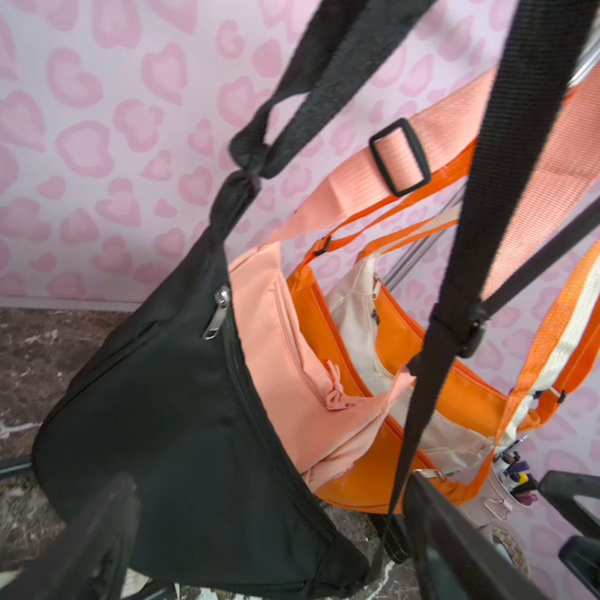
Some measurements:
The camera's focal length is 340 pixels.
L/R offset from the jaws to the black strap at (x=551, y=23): 9 centimeters right
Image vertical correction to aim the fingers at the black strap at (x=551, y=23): up
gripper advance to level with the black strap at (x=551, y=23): 8 centimeters
